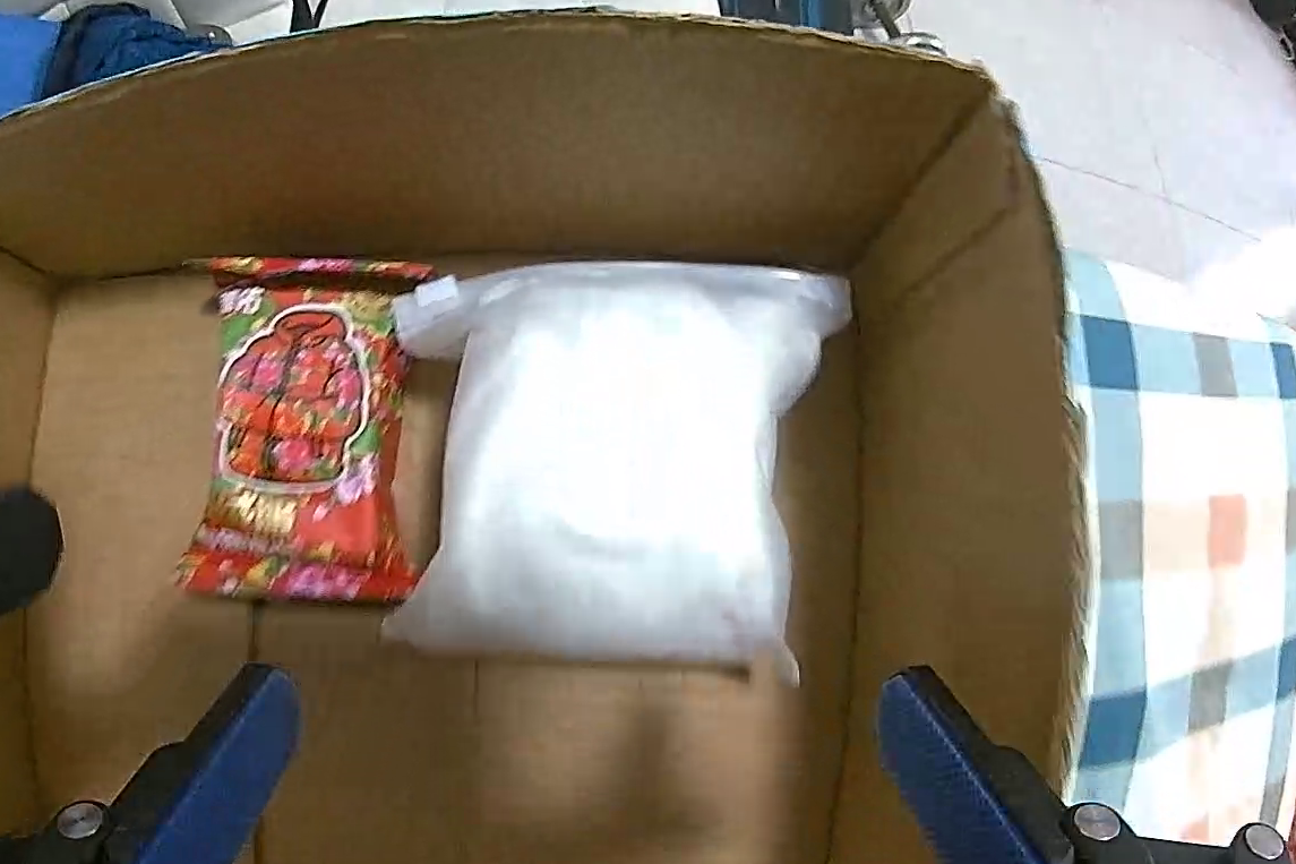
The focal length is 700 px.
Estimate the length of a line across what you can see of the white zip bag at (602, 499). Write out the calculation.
Physical size ≈ 10.5 cm
Edge pixels: (587, 661), (626, 262)
Apparent size = √((626 − 587)² + (661 − 262)²) = 401 px
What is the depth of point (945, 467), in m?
0.16
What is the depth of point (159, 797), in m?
0.07
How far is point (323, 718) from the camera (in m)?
0.21
